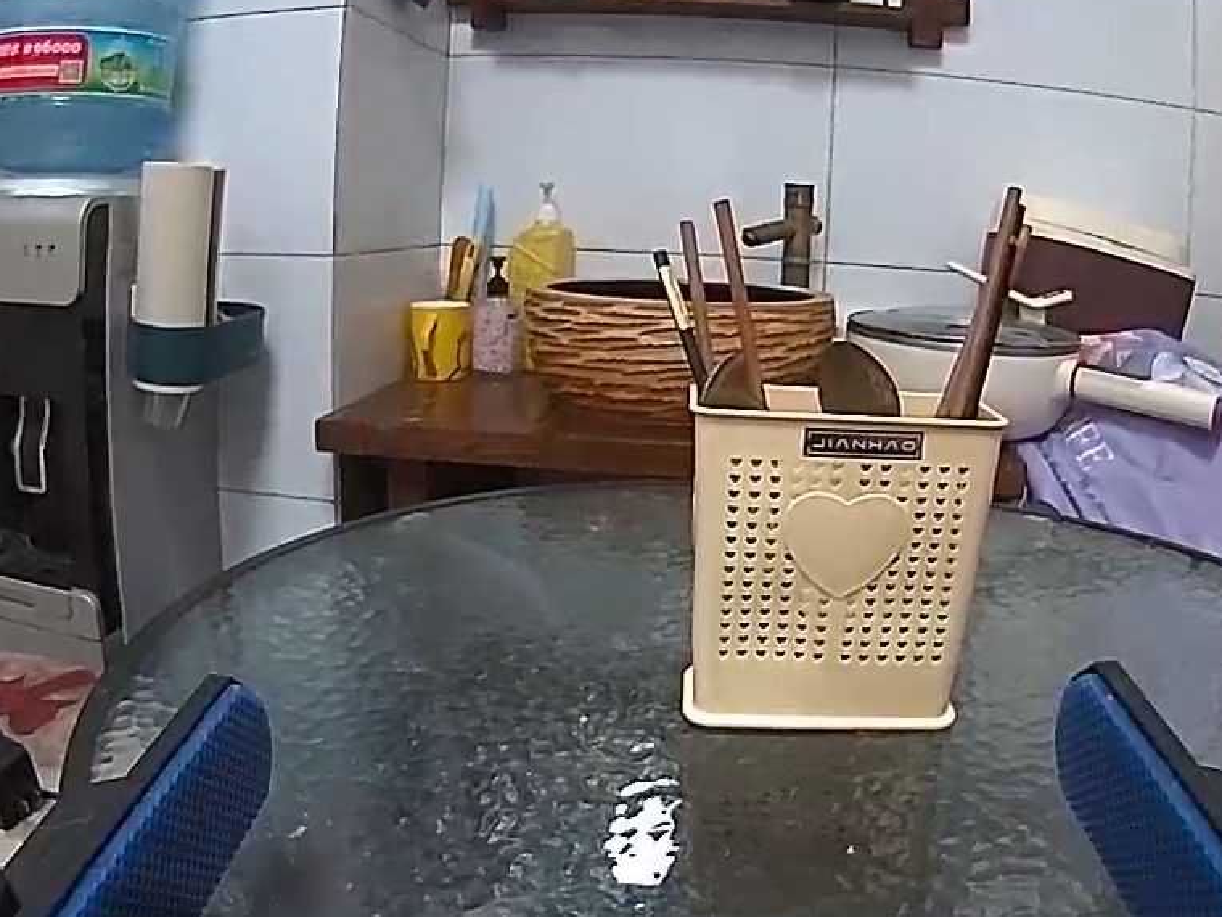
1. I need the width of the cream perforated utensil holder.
130mm
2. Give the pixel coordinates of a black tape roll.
I can't find the black tape roll in this picture.
